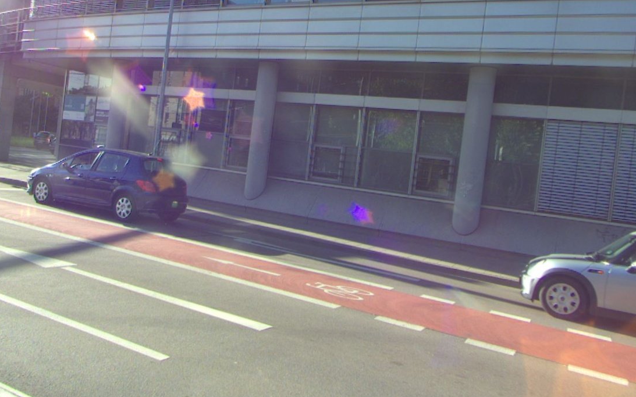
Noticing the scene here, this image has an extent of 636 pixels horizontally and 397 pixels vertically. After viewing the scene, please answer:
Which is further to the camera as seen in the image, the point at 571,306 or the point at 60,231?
the point at 60,231

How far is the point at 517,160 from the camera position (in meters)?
14.8

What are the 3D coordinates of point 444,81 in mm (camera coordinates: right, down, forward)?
(3263, -2957, 15318)

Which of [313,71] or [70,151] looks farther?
[70,151]

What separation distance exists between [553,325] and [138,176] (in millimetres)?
8187

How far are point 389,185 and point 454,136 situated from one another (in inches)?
82.1

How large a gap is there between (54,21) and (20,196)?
358 inches

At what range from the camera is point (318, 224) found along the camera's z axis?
15740 mm

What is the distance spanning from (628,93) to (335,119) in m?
7.13

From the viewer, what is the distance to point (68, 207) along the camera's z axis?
1317 cm

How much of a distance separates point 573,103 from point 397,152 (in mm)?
4281

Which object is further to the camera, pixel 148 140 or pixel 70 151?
pixel 70 151

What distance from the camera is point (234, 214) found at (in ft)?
51.9

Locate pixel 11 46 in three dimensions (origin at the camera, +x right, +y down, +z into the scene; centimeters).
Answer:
(-1269, -603, 2224)

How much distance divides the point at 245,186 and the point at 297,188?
1629mm

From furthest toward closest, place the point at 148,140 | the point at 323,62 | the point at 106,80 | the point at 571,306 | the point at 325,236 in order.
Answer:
1. the point at 106,80
2. the point at 148,140
3. the point at 323,62
4. the point at 325,236
5. the point at 571,306

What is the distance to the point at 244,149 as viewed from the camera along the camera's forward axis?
20.4 m

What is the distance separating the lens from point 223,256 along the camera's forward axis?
9642 millimetres

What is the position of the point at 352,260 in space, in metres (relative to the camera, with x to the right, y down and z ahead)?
(0.67, 1.19, 11.81)

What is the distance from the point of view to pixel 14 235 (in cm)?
861

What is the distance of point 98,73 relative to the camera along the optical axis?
2223 cm

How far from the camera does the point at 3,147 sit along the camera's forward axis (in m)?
25.3

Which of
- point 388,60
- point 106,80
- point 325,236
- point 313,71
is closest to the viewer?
point 325,236
